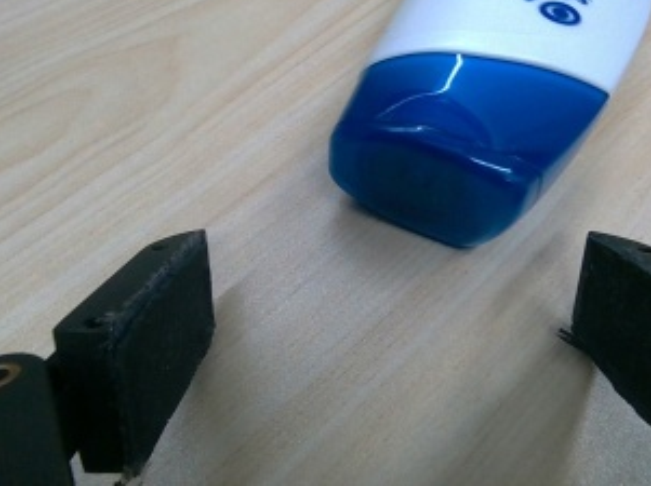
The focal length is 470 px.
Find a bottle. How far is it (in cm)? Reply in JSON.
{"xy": [502, 52], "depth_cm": 9.8}
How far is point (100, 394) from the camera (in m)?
0.06
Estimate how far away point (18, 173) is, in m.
0.12
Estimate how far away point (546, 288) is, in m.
0.11
